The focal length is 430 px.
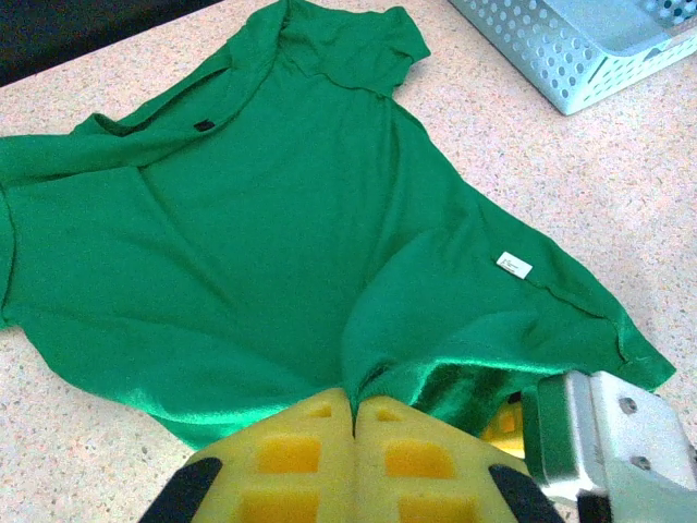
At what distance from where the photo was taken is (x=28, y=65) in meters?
0.447

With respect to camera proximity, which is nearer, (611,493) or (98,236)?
(611,493)

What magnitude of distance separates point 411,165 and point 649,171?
0.769 ft

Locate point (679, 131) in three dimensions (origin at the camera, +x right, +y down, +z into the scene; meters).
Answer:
(0.336, -0.132, 0.427)

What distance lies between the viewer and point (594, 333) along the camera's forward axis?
0.317m

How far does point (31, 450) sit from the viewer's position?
0.300m

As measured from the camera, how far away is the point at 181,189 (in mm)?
379

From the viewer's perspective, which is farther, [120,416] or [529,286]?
[529,286]

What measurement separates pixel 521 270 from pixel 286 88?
0.939 ft

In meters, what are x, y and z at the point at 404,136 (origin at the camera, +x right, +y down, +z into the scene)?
(0.054, -0.119, 0.406)

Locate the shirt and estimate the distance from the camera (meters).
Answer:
(217, 251), 0.352 meters

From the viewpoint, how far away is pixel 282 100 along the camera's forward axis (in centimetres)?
42.3

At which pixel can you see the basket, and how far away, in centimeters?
(566,65), 39.2 centimeters

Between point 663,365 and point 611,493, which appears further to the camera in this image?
point 663,365

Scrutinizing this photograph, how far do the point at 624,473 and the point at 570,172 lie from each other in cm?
33.9

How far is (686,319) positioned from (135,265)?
0.455 m

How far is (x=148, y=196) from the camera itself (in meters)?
0.366

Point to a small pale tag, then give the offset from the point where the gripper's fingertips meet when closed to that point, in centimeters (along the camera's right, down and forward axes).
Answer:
[514, 266], offset (13.6, -3.0, 25.6)

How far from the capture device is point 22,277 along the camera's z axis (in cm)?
33.4

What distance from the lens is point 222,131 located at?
0.405 m
